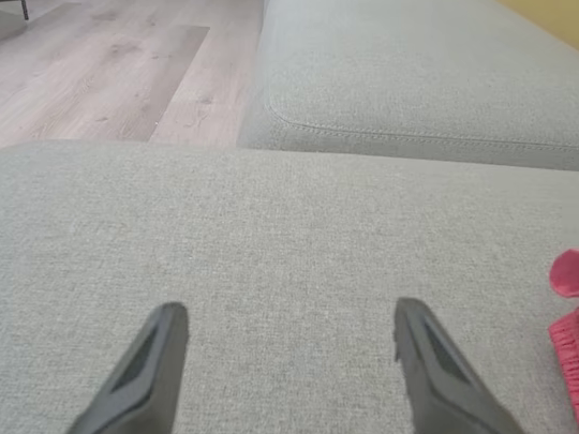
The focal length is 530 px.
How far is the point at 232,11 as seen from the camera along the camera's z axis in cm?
262.3

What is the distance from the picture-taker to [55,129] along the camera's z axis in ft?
4.390

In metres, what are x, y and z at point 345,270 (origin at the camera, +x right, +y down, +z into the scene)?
(0.031, 0.029, 0.283)

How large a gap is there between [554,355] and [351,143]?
38.2cm

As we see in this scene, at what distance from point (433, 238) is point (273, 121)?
34.0cm

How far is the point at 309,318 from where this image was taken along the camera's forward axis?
24.9 cm

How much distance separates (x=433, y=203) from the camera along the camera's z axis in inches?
14.10

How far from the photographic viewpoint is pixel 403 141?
58.8 centimetres

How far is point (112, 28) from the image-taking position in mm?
2211

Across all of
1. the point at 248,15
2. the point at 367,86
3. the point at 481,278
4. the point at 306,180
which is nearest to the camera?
the point at 481,278

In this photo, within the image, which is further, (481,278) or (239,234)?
(239,234)

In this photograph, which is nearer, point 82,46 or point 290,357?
point 290,357

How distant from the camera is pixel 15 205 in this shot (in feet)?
1.122

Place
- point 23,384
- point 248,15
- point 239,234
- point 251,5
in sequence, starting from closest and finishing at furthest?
1. point 23,384
2. point 239,234
3. point 248,15
4. point 251,5

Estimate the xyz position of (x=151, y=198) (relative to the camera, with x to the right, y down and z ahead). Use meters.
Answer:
(-0.091, -0.012, 0.348)

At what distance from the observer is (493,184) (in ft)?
1.309

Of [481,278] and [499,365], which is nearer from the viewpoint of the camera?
[499,365]

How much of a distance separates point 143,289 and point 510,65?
633mm

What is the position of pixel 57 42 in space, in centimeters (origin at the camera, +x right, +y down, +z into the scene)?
(-85.6, -64.3, 198.9)

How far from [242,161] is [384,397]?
248mm

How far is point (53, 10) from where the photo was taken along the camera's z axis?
2422 mm

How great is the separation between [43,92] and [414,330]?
5.479 ft

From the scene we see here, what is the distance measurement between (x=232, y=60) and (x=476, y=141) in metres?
1.501
